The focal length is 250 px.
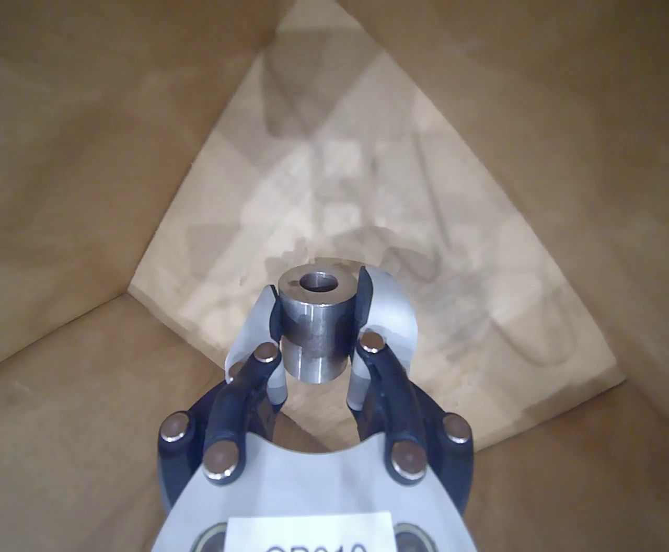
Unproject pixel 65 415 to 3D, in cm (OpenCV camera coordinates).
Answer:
(-13.5, 7.1, 12.2)

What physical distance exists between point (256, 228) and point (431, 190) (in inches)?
3.95

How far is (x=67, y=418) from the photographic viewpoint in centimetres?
12.2

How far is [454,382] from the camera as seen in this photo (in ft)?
0.562

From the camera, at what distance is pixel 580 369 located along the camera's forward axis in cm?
15.1

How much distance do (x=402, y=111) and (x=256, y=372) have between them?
127 millimetres

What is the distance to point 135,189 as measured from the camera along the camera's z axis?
0.120 m

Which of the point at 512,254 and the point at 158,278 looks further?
the point at 158,278

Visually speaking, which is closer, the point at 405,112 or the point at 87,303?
the point at 405,112

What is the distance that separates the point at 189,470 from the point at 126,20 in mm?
124

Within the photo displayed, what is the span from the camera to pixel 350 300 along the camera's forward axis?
10.7 cm

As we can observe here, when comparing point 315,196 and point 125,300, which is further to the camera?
point 125,300

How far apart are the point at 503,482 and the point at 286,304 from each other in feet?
0.620

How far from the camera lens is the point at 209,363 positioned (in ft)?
0.646

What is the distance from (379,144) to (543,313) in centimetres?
13.5

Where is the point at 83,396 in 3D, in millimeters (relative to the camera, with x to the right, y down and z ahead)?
(-134, 66, 133)

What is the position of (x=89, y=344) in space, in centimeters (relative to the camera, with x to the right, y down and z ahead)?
(-14.7, 4.1, 15.1)

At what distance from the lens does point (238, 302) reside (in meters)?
0.175

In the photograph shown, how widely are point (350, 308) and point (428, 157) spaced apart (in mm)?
83

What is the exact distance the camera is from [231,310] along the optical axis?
179mm

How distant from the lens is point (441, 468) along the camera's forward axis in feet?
0.200
